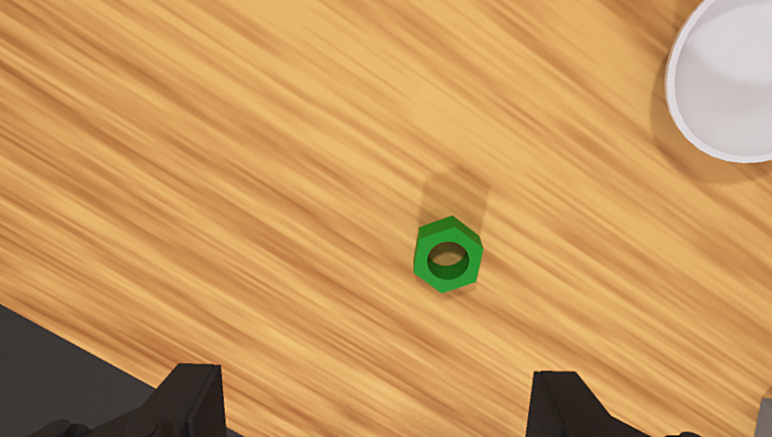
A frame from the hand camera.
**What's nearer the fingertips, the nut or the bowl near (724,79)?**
the nut

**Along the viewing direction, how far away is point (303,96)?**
26.0 cm

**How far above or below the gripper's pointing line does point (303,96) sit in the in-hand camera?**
5.5 cm up

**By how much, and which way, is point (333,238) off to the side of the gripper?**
2.5 cm to the left

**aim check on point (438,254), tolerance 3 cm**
nope

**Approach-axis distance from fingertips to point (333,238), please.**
16.3 cm

